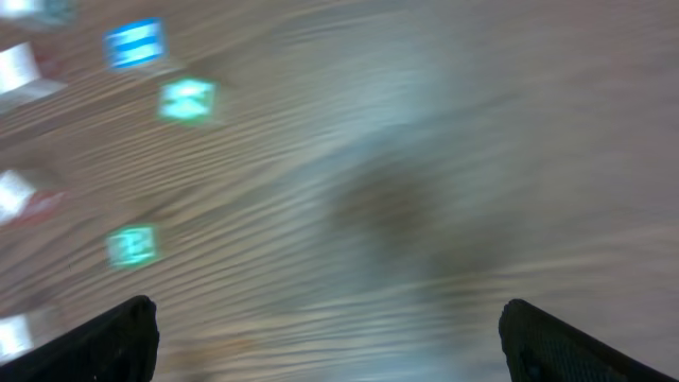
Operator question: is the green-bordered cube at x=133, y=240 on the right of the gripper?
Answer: Nope.
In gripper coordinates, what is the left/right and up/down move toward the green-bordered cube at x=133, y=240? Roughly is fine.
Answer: Move 16cm to the left and 7cm down.
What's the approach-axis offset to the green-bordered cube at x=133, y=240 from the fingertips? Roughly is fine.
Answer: The green-bordered cube at x=133, y=240: 15cm.
